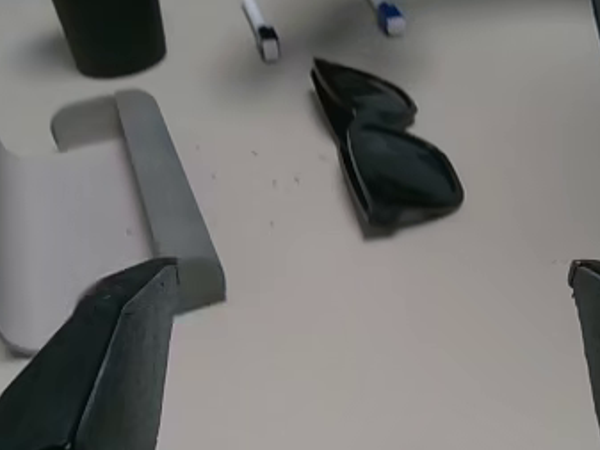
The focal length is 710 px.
Operator: How much distance separates the camera from the point at (98, 66) (centimeters)? No need to be exact.
Robot: about 43 cm
Operator: Tell me how far into the scene the point at (50, 361) sits, measured from the camera. In centimeters, please. No need to be exact.
Robot: about 9 cm
Operator: What distance separates the point at (381, 169) from the camera (centimeters)? No need to be exact.
Robot: about 30 cm
Operator: Of the two, the point at (369, 112) and the point at (581, 237), which one is farther back?
Robot: the point at (369, 112)
